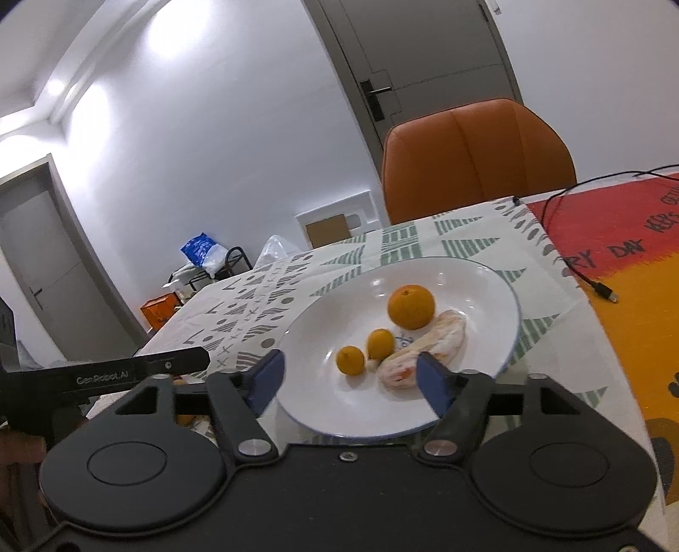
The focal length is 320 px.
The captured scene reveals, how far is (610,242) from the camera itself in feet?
0.882

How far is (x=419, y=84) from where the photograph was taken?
135.3 cm

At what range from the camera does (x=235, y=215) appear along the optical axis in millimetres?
1903

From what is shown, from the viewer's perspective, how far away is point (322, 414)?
0.692 ft

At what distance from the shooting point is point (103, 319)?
2179 millimetres

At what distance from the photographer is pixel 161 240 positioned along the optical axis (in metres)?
2.099

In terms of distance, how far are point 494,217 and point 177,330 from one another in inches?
22.04

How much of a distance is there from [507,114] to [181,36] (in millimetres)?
1931

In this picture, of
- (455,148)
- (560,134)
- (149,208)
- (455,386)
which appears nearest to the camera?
(455,386)

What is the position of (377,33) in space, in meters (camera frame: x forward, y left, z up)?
(1.242, -0.147, 1.256)

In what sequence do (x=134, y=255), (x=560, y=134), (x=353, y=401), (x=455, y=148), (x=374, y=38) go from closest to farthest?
(x=353, y=401), (x=455, y=148), (x=560, y=134), (x=374, y=38), (x=134, y=255)

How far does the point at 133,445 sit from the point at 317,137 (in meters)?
1.745

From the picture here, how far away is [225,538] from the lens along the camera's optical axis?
3.3 cm

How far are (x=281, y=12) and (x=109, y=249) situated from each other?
7.696ft

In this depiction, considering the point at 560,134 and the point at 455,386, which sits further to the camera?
the point at 560,134

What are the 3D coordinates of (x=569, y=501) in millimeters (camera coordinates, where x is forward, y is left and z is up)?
(34, -37, -37)

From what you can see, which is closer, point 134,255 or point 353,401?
point 353,401

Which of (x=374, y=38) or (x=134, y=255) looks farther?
(x=134, y=255)

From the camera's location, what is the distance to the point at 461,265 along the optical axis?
0.277 meters

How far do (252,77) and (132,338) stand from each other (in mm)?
2450

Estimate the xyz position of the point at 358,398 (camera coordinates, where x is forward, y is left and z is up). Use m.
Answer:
(0.235, -0.008, -0.091)

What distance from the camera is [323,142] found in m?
1.595

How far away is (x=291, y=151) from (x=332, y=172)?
10.26 inches
